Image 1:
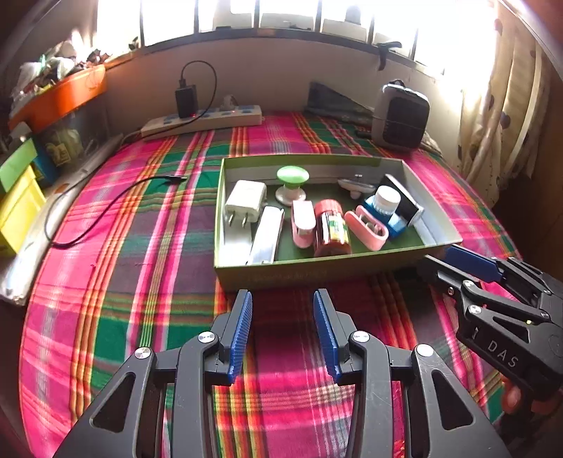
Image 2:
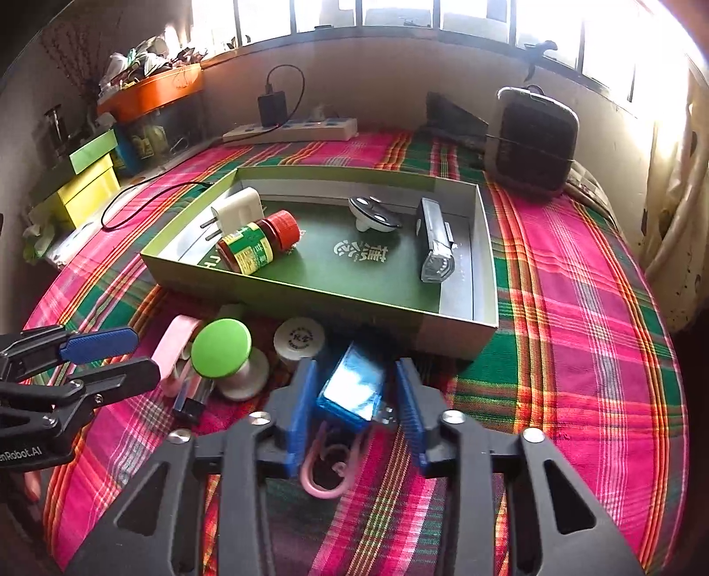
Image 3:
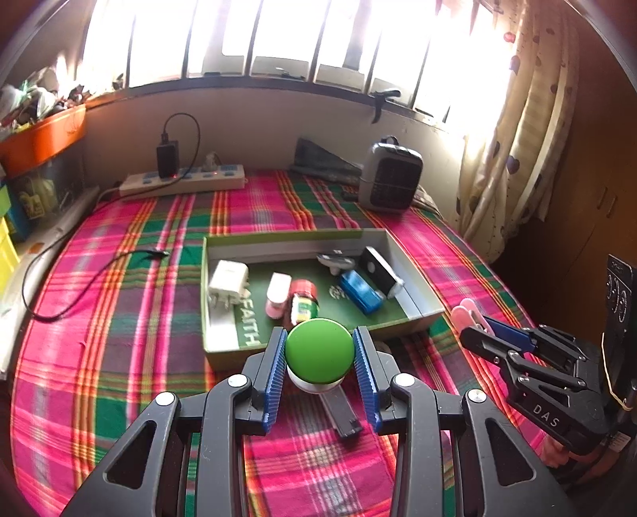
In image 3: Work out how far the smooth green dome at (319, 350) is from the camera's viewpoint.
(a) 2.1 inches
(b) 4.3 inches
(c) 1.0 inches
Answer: b
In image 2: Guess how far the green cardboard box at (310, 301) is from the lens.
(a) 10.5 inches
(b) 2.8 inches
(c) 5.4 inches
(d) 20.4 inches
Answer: c
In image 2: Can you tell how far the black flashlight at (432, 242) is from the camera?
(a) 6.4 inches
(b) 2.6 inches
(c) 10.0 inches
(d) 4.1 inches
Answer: a
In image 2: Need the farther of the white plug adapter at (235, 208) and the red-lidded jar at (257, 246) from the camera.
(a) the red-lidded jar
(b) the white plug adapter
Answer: b
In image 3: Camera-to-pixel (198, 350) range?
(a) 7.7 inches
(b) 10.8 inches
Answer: a
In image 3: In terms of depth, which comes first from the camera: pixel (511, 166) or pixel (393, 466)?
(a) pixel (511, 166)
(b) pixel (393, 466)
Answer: b
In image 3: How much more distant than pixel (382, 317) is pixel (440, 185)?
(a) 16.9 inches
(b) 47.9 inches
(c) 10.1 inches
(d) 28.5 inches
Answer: a
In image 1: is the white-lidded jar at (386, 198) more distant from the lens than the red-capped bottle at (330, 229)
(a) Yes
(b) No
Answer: a
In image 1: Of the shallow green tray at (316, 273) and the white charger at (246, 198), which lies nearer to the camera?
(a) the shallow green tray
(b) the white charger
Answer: a
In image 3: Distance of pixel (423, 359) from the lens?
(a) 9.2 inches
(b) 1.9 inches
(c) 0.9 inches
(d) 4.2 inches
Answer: a
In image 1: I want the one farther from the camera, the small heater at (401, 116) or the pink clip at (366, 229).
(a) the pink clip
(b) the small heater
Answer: b
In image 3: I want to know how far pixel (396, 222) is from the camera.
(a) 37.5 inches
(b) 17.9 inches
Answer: b
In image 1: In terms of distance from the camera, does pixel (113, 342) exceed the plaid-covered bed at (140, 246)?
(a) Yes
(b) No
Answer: b
